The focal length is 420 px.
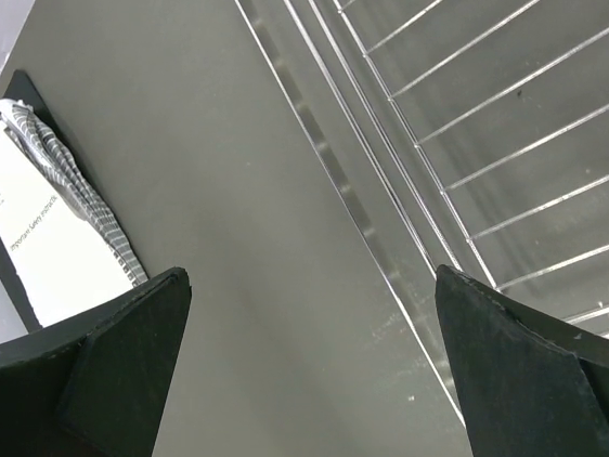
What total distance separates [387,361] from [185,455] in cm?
24.0

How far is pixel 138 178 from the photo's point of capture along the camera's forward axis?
1.218 feet

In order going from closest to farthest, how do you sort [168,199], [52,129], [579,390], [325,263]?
[579,390] < [325,263] < [168,199] < [52,129]

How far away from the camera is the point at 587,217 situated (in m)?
0.222

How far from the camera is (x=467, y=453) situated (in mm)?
276

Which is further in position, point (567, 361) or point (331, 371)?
point (331, 371)

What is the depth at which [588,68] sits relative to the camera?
0.691ft

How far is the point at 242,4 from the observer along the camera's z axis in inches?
11.63

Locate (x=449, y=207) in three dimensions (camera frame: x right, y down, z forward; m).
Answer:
(0.087, -0.013, 0.254)

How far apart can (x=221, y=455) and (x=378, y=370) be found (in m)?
0.186

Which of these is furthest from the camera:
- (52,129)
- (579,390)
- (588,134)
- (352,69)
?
(52,129)

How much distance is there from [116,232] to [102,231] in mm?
12

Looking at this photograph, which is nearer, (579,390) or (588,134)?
(579,390)

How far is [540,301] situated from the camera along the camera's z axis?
240mm

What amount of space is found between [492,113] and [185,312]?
19.5 centimetres

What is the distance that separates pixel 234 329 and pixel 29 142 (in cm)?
25.3

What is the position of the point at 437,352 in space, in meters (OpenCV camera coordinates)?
(0.086, 0.080, 0.274)

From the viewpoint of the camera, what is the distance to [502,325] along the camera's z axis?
0.095 metres

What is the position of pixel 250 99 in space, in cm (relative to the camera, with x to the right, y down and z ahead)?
(-3.9, -9.4, 30.5)

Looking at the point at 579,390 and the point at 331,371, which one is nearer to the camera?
the point at 579,390

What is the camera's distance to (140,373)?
11.0 centimetres

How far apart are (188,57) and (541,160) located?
0.846ft

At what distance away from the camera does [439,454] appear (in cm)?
28.5
